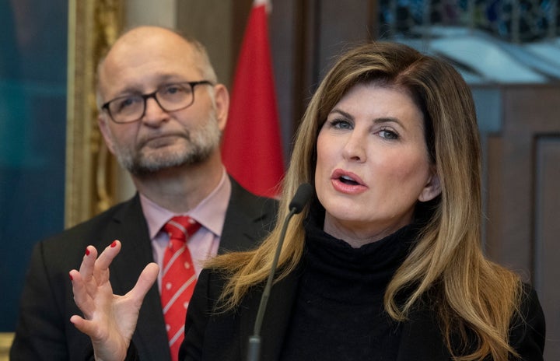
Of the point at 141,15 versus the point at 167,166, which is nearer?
the point at 167,166

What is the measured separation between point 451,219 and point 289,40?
2.82 metres

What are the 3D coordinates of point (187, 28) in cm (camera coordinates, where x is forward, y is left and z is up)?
(646, 35, 57)

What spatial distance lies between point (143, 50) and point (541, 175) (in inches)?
72.7

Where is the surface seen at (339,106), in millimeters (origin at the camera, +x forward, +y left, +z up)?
(3988, -138, 172)

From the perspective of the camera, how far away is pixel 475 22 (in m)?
6.53

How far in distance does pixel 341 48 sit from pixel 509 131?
72 cm

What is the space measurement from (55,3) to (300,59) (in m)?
1.20

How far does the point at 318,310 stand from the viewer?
392cm

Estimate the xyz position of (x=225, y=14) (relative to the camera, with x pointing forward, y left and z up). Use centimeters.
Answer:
(677, 21, 65)

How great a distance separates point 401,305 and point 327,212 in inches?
12.9

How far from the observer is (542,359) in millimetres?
3875

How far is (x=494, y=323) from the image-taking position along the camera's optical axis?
3.76 metres

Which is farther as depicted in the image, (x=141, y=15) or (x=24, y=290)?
(x=141, y=15)

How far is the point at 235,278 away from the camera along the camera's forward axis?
13.3 ft

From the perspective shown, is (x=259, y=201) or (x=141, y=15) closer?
(x=259, y=201)

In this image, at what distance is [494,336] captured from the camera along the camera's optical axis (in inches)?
145

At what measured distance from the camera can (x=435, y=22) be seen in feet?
21.6

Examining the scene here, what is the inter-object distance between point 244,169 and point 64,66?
78 centimetres

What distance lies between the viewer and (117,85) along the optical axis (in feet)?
17.1

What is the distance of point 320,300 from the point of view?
13.0 ft
